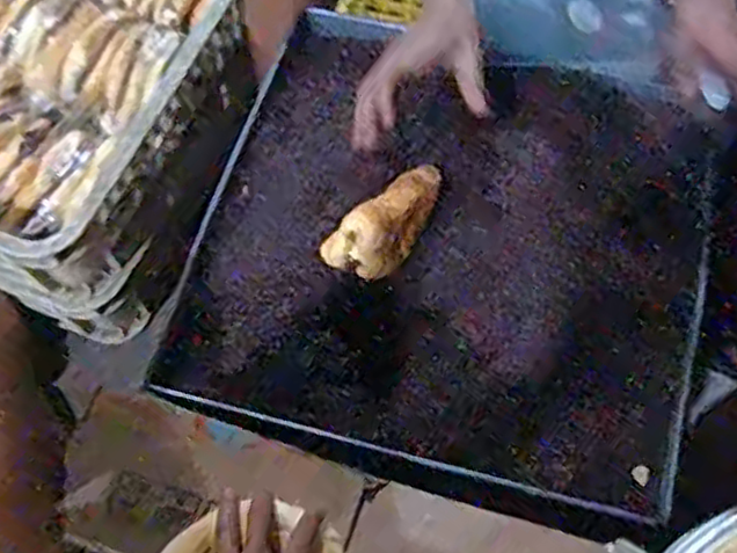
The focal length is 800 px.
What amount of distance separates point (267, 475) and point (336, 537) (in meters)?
0.07

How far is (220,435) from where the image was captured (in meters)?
0.67

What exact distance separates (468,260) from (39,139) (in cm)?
52.5

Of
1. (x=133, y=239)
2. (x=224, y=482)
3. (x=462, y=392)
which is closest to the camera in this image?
(x=224, y=482)

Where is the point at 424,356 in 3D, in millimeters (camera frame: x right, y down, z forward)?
(50, 72, 709)

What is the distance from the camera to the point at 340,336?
71.5 centimetres

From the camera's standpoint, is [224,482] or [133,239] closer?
[224,482]

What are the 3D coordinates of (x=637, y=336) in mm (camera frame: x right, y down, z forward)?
(251, 56, 725)

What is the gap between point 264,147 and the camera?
78.0 centimetres

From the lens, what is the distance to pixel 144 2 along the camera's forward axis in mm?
1017

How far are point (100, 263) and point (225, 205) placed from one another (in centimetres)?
22.6

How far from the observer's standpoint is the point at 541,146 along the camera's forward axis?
0.79m

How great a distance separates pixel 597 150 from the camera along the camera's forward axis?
786 mm

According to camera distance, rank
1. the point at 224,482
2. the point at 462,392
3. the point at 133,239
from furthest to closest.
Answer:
the point at 133,239 → the point at 462,392 → the point at 224,482

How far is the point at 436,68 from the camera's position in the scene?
2.303ft

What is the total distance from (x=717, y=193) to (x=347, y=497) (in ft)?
1.50

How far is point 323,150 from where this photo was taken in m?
0.76

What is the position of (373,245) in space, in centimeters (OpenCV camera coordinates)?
(0.5, -2.7, 67.9)

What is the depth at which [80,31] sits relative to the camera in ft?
3.28

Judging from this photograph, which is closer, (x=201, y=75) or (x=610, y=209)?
(x=610, y=209)

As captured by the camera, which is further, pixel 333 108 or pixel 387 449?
pixel 333 108

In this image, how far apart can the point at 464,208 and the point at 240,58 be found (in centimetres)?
37.4

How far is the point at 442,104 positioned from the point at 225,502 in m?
0.39
